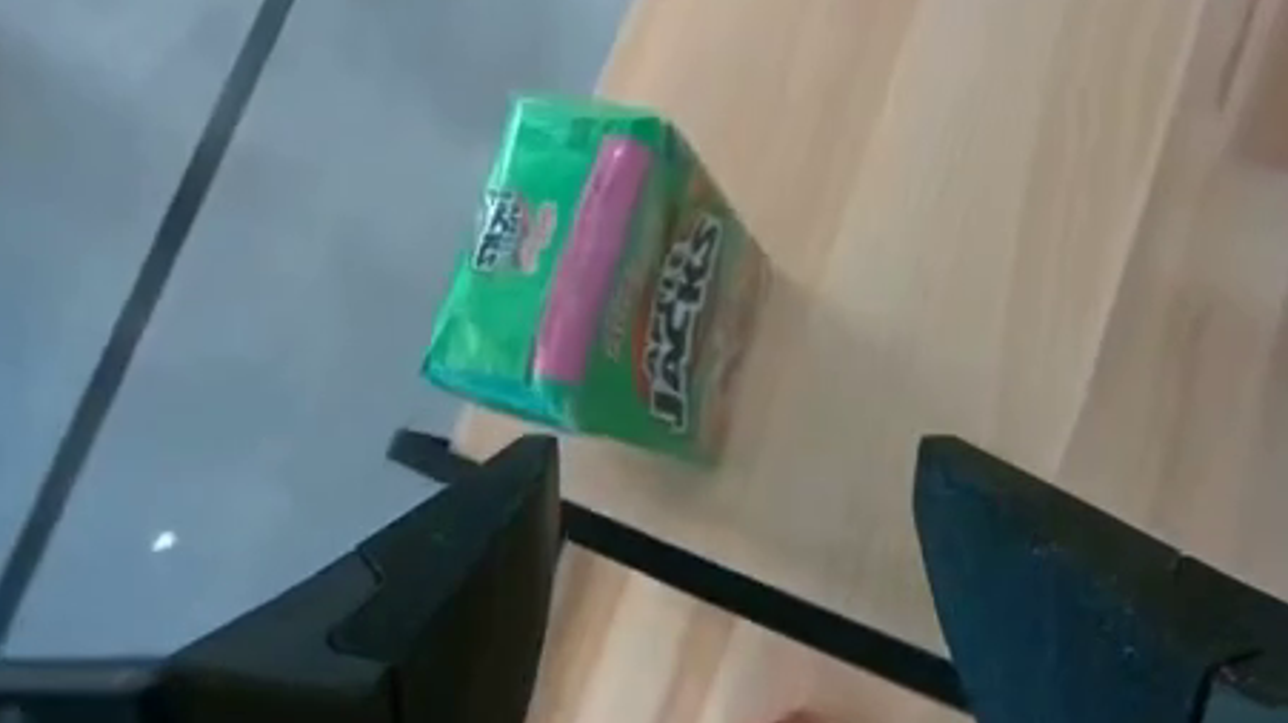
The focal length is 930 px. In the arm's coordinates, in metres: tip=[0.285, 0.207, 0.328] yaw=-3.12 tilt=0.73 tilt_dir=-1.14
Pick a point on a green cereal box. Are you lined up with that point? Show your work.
Green cereal box: at (612, 267)
Spot straight below the gripper: (913, 561)
Error right in the image ~ -0.047 m
Error up in the image ~ 0.057 m
Image right, in the arm's axes = (cos(yaw), sin(yaw)) = (cos(-3.12), sin(-3.12)) = (-1.000, -0.022)
Image up, in the arm's axes = (-sin(yaw), cos(yaw)) = (0.022, -1.000)
Move = error right * image right + error up * image up = -0.047 * (-1.000, -0.022) + 0.057 * (0.022, -1.000) = (0.048, -0.056) m
New position = tip + move = (0.285, 0.207) + (0.048, -0.056) = (0.333, 0.151) m
Distance to move = sqrt(0.048**2 + (-0.056)**2) = 0.074 m
Lined up (within 0.02 m)? 0.074 >= 0.02, so no
